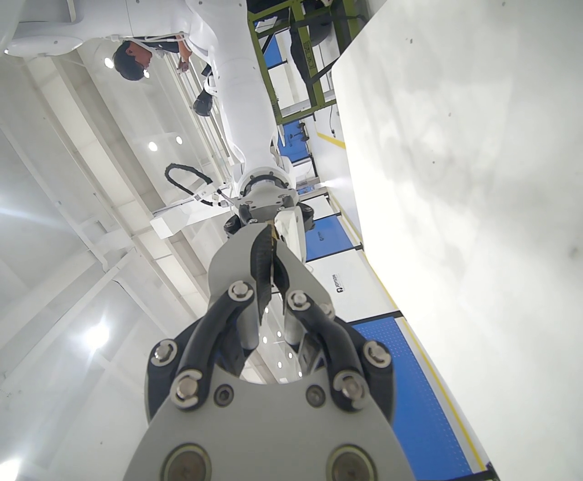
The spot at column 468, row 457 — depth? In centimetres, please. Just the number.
131.6

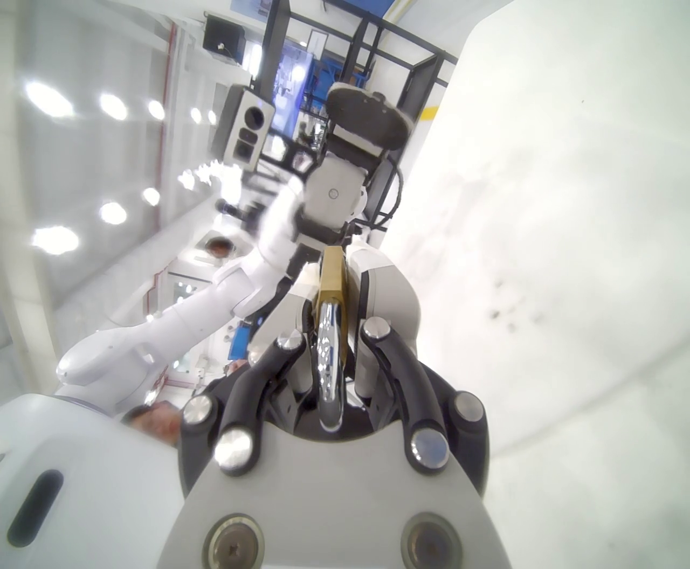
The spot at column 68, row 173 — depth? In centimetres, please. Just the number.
308.1

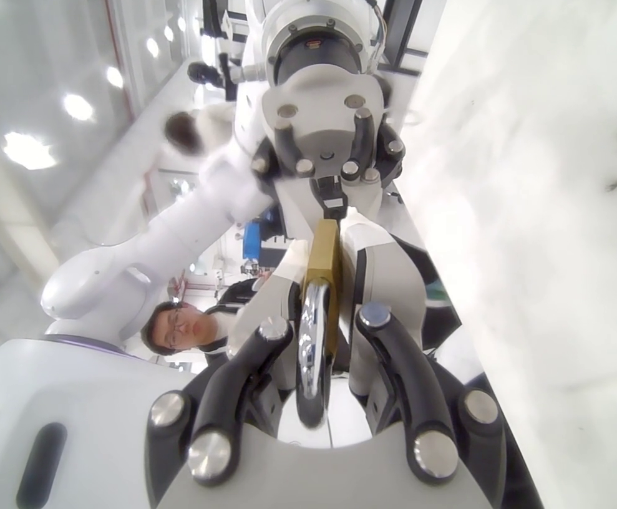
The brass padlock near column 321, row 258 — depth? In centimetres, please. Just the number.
9.8

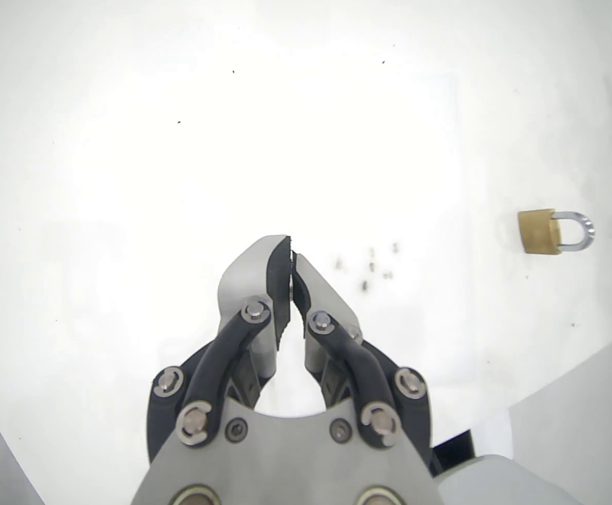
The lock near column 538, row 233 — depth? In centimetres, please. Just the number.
24.2

